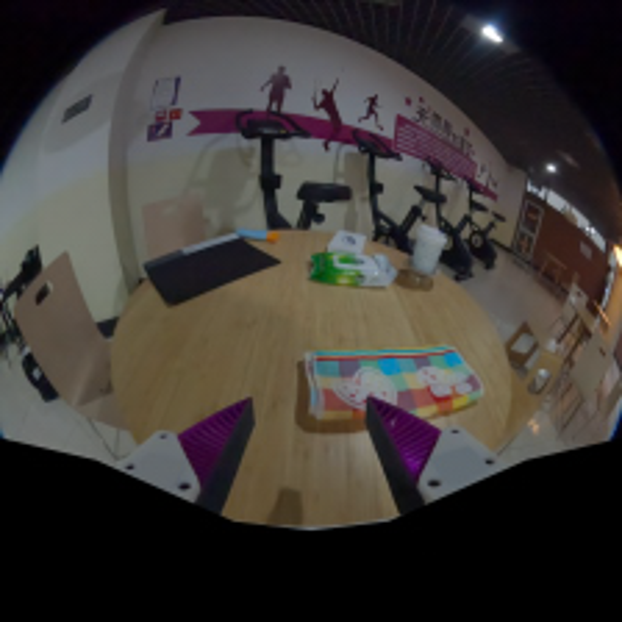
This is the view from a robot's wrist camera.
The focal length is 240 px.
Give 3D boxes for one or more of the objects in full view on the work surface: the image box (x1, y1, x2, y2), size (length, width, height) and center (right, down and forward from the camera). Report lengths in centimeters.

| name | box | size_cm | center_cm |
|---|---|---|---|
| colorful checkered cloth | [305, 347, 483, 419] | [28.3, 12.5, 2.7] | [13.6, 10.7, 33.7] |

